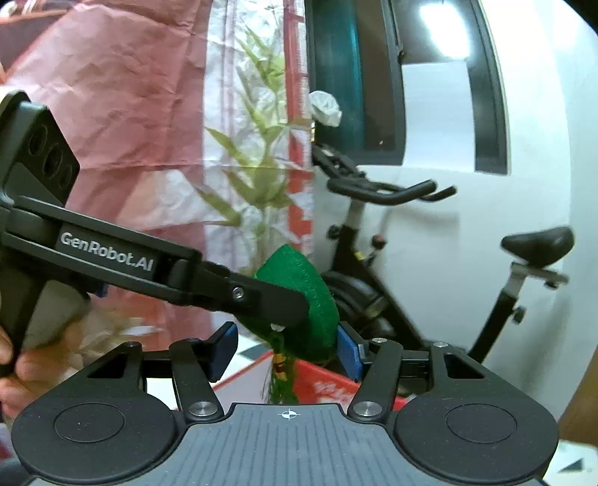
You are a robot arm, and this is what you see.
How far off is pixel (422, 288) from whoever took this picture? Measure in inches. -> 41.5 inches
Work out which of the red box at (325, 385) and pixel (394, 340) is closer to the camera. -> the red box at (325, 385)
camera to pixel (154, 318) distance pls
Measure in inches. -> 22.2 inches
